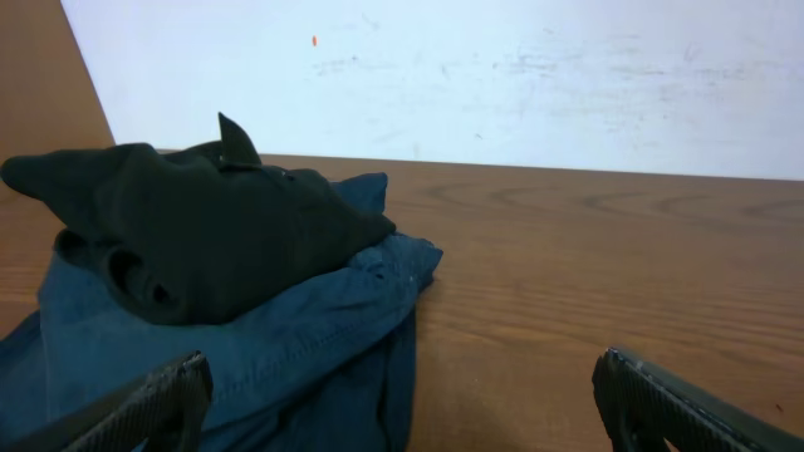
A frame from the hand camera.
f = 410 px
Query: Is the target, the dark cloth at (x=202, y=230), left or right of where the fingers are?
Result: Left
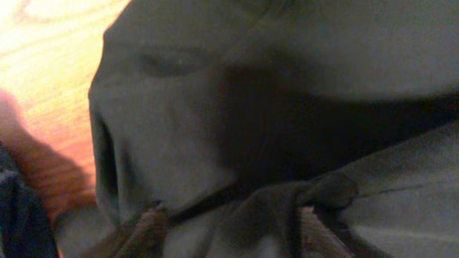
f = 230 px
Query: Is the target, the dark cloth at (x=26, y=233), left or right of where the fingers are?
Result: Left
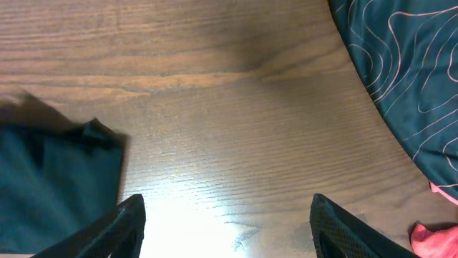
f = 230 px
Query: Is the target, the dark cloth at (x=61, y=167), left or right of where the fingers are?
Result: Left
